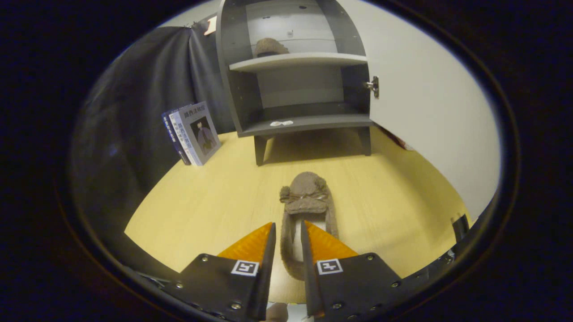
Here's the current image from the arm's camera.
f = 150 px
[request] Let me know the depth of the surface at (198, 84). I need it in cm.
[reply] Approximately 63.1 cm.
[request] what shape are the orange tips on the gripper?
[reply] pointed, like triangles
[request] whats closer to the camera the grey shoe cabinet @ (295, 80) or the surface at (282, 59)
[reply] I'd say the surface at (282, 59).
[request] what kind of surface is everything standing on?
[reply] it's all on a light, wood-look surface.
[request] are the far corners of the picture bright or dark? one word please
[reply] dark
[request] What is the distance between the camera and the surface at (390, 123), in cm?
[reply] Close to 24.7 cm.
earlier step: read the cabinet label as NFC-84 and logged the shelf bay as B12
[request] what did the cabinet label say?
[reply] the cabinet label said NFC-84.
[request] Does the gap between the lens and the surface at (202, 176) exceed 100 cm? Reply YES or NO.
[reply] NO.
